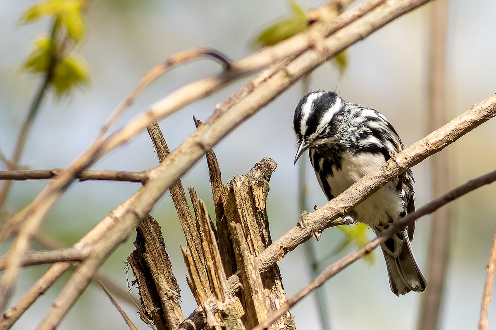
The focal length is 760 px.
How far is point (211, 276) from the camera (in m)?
0.24
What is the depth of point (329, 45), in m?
0.20
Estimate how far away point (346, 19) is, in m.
0.21
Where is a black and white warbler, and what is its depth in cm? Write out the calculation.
Position in the image: (354, 159)
Edge pixels: (316, 92), (423, 289)
Size in pixels = √((423 - 316)² + (289 - 92)²) = 224 px
Real size ≈ 10.8 cm
Distance = focal length × real size / size in pixels = 760 × 10.8 / 224 = 36.6 cm
